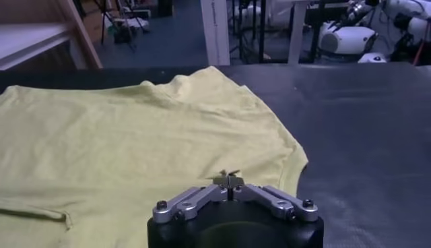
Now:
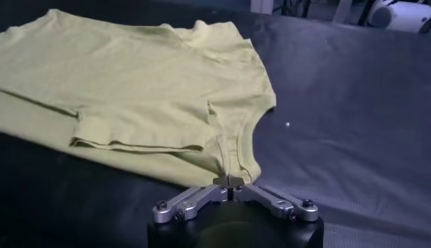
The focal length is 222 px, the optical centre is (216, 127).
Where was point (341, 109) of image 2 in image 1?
[343, 184]
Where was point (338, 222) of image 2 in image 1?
out of view
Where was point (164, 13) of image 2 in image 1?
[105, 81]
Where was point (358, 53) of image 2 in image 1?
[335, 96]
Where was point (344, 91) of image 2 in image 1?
[337, 154]
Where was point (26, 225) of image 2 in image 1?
out of view
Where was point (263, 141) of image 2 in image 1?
out of view
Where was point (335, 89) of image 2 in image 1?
[325, 154]
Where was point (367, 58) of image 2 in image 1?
[347, 100]
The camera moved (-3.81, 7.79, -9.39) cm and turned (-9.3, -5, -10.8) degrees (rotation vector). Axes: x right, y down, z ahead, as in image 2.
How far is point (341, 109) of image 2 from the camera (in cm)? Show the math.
Same point in image 1: (343, 184)
Lens distortion: small
Without the rotation = (343, 184) rotated by (9.3, 5, 10.8) degrees = (355, 174)
Shift in y = 174 − 109 = 65 px
Pixels from centre = 174 − 127 = 47 px
Depth = (focal length × move down − pixels from centre × move ahead) ÷ shift = (222 × 7.79 − 47 × (-9.39)) ÷ 65 = (1729.38 − (-441.33)) ÷ 65 = 2170.71 ÷ 65 = 33.4 cm
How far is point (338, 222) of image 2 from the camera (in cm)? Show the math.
Same point in image 1: out of view, so can't triangulate
Depth ≈ 22.1 cm
